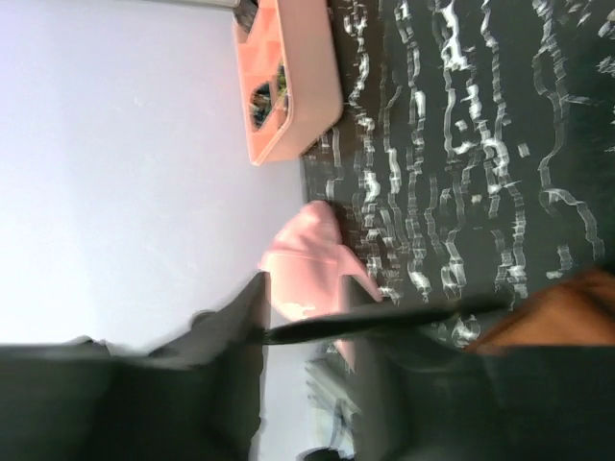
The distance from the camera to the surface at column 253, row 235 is 74 cm.
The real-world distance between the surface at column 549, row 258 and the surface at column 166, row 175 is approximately 61 cm.
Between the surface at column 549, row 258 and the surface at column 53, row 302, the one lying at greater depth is the surface at column 53, row 302.
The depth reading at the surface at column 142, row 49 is 66 cm.
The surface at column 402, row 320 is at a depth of 10 cm.
